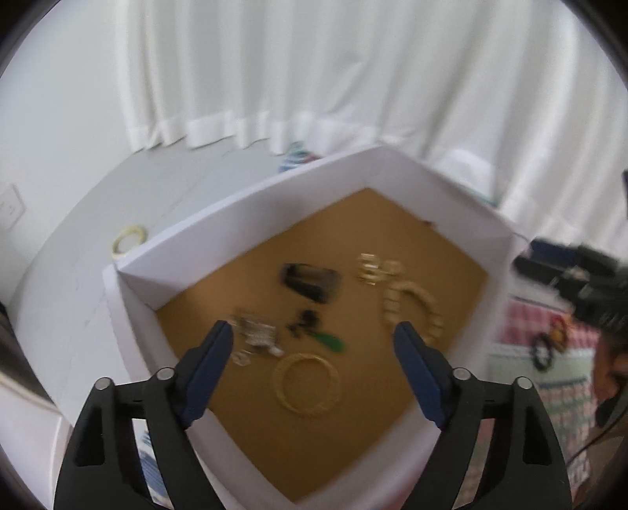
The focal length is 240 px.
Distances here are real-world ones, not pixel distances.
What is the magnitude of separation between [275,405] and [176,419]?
188 millimetres

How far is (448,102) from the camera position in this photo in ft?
1.199

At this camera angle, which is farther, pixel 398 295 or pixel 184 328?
pixel 398 295

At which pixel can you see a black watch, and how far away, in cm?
(312, 281), 27.5 cm

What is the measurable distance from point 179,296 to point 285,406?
0.189 metres

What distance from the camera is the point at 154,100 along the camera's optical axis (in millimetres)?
462

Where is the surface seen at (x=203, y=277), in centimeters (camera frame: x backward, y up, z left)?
(-29.7, -2.4, 14.5)

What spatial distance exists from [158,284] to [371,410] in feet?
0.910

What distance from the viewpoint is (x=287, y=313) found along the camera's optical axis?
278 mm

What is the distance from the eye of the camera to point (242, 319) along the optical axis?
0.877 feet

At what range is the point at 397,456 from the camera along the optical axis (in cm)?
12.3

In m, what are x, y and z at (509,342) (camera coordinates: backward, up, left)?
(-0.257, -0.126, -0.299)

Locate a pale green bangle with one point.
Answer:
[128, 240]

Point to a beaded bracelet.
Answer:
[412, 306]

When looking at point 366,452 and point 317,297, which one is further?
point 317,297

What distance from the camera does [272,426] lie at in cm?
19.5

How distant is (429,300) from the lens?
0.947ft

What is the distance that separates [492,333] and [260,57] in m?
0.629

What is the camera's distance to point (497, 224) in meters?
0.292

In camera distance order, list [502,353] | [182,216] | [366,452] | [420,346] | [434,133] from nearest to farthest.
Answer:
[420,346], [366,452], [502,353], [182,216], [434,133]

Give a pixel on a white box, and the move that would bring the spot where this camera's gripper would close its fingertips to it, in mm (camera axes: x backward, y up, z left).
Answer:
[251,220], offset (-168, 85, 77)

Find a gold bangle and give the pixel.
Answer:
[306, 385]
